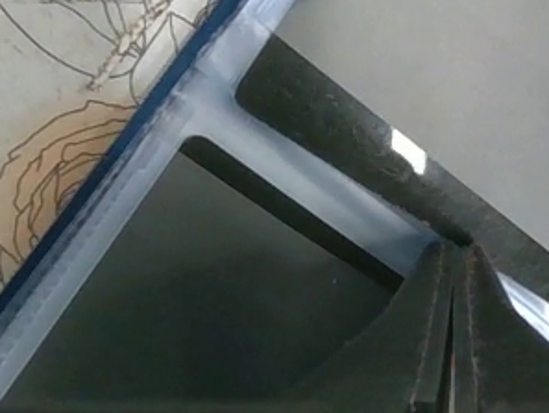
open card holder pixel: (235,108)
